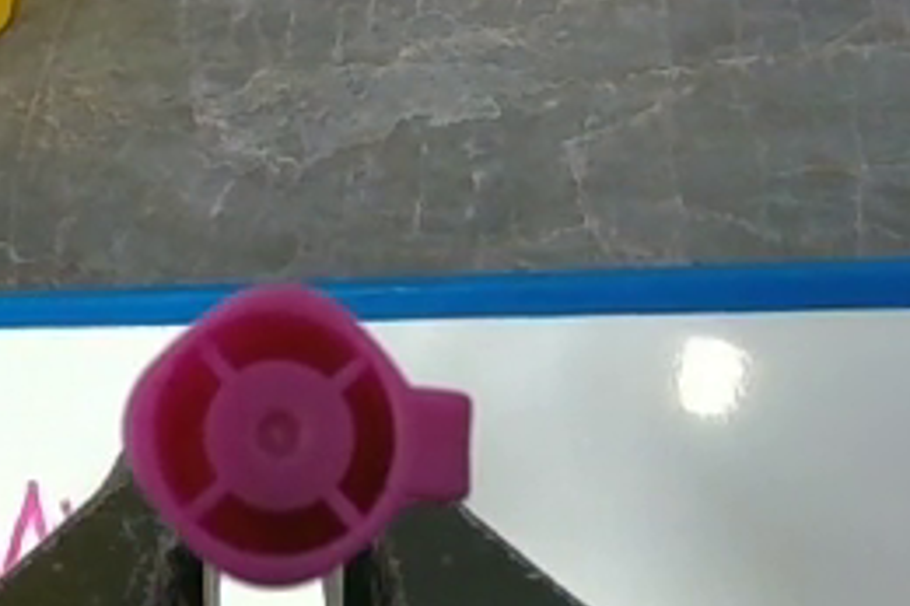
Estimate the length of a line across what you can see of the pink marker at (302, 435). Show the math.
True size ≈ 1.6 cm
Endpoints: (190, 548), (383, 355)
Size in pixels = √((383 − 190)² + (548 − 355)²) = 273 px
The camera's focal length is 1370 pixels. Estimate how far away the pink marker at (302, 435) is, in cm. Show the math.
Depth = focal length × true size ÷ size in pixels = 1370 × 1.6 ÷ 273 = 8.0 cm
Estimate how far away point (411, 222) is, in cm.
37.4
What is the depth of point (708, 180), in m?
0.343
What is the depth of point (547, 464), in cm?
20.2
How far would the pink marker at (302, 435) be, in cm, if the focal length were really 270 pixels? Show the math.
Depth = focal length × true size ÷ size in pixels = 270 × 1.6 ÷ 273 = 1.6 cm
